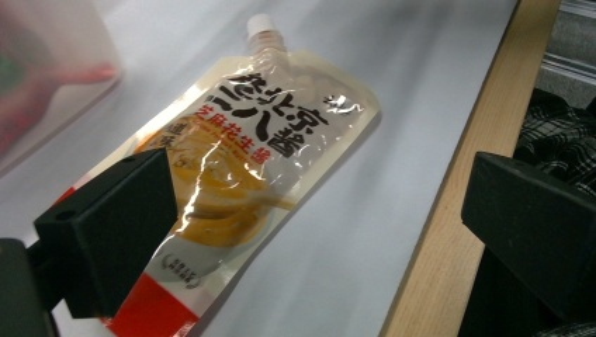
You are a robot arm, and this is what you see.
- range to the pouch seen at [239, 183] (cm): 14
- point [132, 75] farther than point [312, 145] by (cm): 4
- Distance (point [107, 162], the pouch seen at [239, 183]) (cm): 8
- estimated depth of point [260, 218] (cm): 13
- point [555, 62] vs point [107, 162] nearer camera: point [107, 162]
